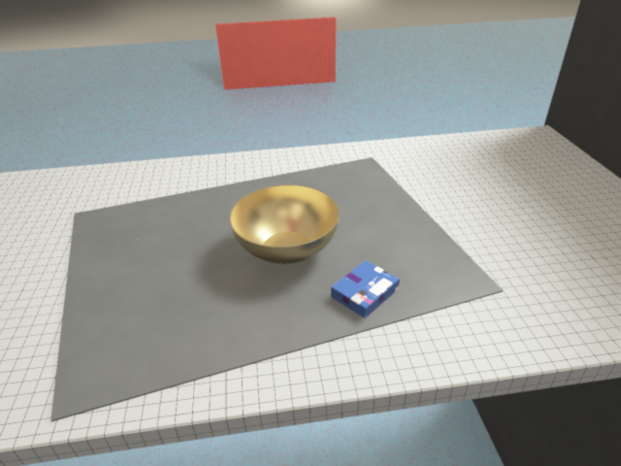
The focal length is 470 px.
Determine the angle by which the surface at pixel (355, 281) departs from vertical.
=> approximately 90°
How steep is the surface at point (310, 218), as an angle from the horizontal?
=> approximately 47°
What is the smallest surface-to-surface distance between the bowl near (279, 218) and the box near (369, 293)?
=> approximately 4.1 cm
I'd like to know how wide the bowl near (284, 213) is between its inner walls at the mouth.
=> approximately 12.7 cm
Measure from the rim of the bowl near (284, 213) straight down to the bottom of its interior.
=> approximately 5.0 cm
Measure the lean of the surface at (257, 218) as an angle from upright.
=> approximately 39°
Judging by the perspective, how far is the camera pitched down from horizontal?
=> approximately 37°
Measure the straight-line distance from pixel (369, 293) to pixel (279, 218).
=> approximately 17.6 cm
